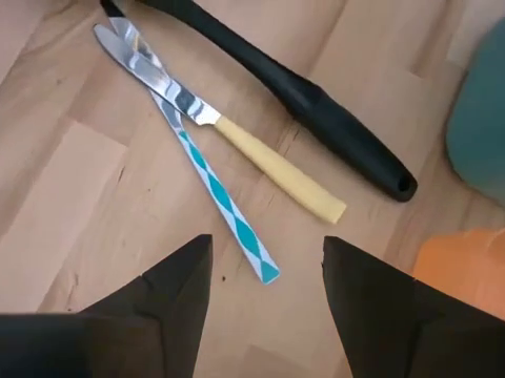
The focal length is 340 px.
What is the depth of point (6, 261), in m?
0.22
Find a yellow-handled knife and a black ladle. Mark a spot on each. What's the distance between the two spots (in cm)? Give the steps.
Yellow-handled knife: at (224, 130), depth: about 23.9 cm
Black ladle: at (318, 100), depth: about 23.4 cm
Offset across the image: about 6.7 cm
Depth offset = 23.9 - 23.4 = 0.5 cm
Distance = sqrt(offset across the image^2 + depth offset^2) = sqrt(6.7^2 + 0.5^2) = 6.7 cm
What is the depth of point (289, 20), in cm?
25.9
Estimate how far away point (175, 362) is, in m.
0.07
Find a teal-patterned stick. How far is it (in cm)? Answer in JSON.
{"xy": [221, 205], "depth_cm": 23.3}
